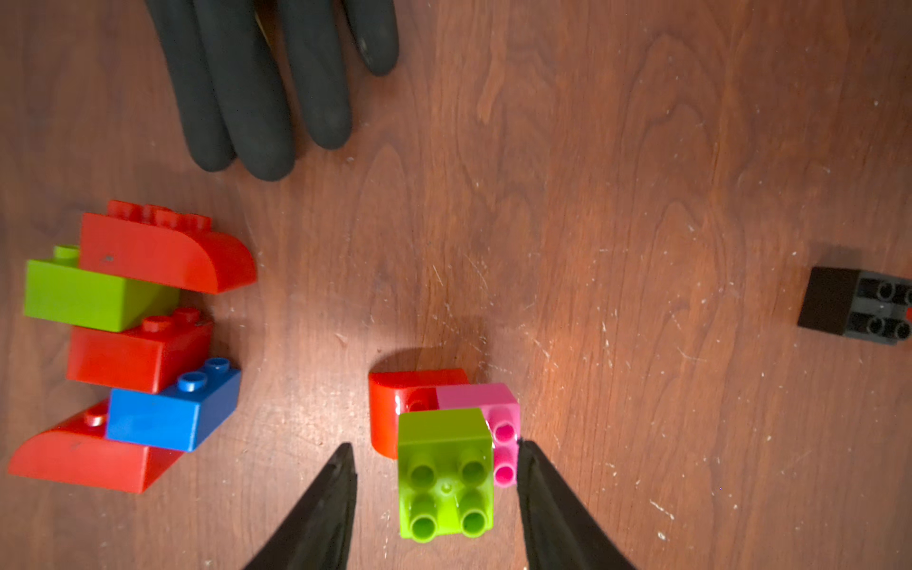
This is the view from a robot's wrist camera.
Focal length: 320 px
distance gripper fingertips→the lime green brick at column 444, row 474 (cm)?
0.4 cm
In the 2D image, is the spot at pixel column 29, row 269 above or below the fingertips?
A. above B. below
A. above
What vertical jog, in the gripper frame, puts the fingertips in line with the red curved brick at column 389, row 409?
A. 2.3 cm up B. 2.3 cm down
B. 2.3 cm down
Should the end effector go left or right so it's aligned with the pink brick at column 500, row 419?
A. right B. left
A. right
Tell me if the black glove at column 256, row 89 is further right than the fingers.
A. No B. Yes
A. No
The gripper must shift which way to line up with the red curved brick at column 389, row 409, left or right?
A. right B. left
B. left
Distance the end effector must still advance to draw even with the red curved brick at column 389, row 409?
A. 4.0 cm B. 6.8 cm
A. 4.0 cm
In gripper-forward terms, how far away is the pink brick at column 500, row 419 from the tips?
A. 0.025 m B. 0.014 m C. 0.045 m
A. 0.025 m
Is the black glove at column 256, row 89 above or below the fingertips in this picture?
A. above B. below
A. above
